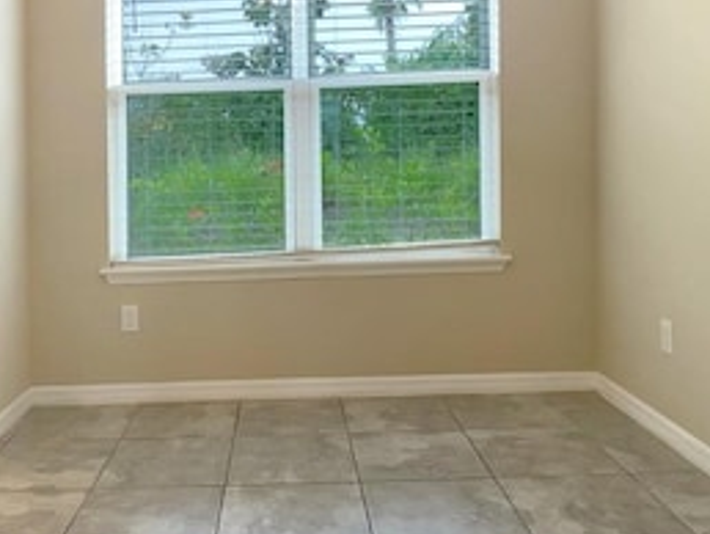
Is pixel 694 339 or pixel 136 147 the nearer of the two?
pixel 694 339

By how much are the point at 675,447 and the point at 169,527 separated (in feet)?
6.33

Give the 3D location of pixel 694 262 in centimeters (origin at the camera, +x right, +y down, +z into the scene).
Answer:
(122, -3, 293)

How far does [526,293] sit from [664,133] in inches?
41.9

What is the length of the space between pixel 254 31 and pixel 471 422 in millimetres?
2107

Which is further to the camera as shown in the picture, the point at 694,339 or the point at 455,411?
the point at 455,411

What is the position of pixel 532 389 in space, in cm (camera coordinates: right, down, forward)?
(84, 58, 386)

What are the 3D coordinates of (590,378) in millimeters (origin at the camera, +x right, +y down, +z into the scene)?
(1121, 526, 3890)

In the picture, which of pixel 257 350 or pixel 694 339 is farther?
pixel 257 350

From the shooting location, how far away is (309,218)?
3765 mm

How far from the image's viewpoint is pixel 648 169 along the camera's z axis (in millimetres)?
3249

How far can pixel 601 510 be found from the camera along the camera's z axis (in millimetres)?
2533

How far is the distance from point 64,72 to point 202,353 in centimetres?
153

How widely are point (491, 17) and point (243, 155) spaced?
1399 mm

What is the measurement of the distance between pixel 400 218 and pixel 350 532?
183 centimetres

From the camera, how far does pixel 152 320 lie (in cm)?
365

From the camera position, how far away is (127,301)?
143 inches

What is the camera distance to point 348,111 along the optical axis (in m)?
3.75

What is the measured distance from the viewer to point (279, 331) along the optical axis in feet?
12.3

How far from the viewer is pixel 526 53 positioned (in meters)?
3.72

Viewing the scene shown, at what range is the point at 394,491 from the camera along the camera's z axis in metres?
2.66
